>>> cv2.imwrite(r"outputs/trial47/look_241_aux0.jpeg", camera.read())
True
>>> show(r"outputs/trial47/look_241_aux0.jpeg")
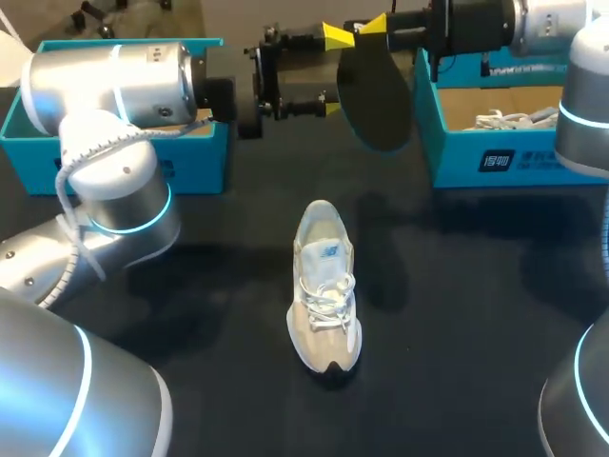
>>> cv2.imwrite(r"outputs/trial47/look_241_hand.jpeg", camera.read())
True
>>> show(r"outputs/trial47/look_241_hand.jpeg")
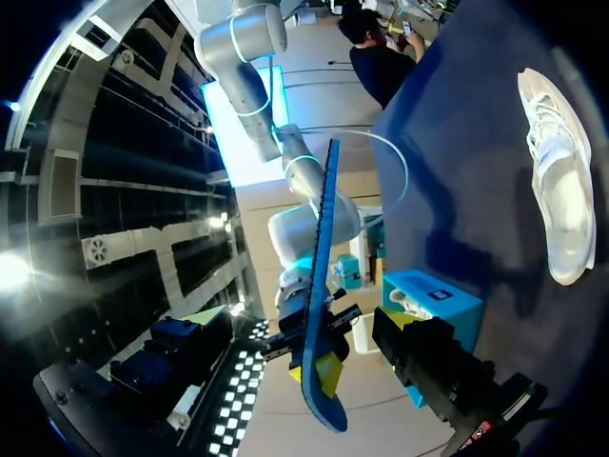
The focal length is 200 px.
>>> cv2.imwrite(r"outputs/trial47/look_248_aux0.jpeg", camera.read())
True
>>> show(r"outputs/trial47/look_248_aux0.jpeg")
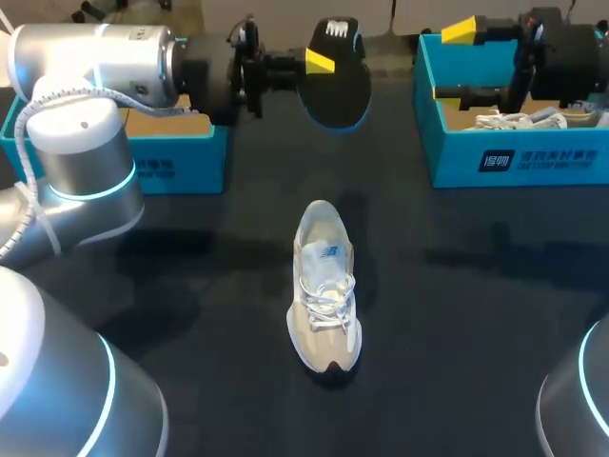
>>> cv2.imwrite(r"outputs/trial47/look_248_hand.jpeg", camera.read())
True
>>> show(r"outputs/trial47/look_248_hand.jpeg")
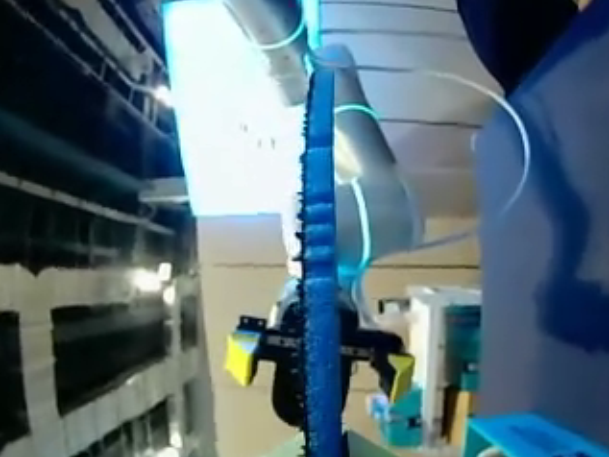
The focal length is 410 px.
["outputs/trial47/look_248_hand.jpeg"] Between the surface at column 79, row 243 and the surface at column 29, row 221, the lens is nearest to the surface at column 29, row 221.
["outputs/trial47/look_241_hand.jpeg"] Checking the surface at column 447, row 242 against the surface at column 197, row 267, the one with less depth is the surface at column 447, row 242.
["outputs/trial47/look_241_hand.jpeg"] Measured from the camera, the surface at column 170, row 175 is 4.07 meters away.
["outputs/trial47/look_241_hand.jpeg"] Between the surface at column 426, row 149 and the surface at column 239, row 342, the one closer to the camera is the surface at column 426, row 149.
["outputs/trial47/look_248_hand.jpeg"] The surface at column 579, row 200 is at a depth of 0.53 meters.
